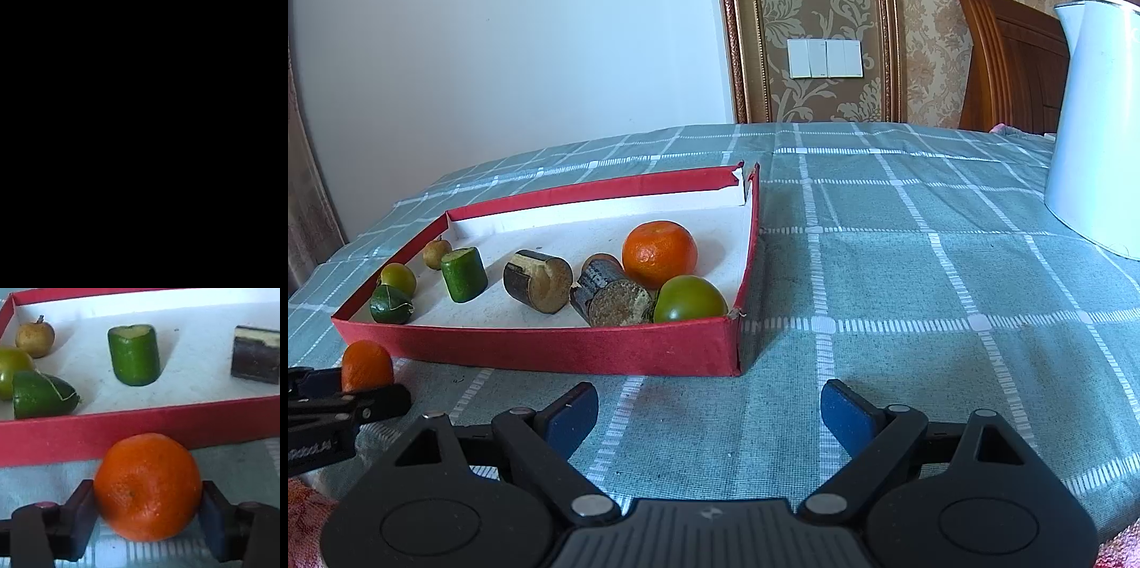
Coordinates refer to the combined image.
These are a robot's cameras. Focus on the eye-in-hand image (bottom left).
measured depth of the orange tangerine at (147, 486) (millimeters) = 129
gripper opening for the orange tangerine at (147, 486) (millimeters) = 39
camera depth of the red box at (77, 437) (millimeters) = 181
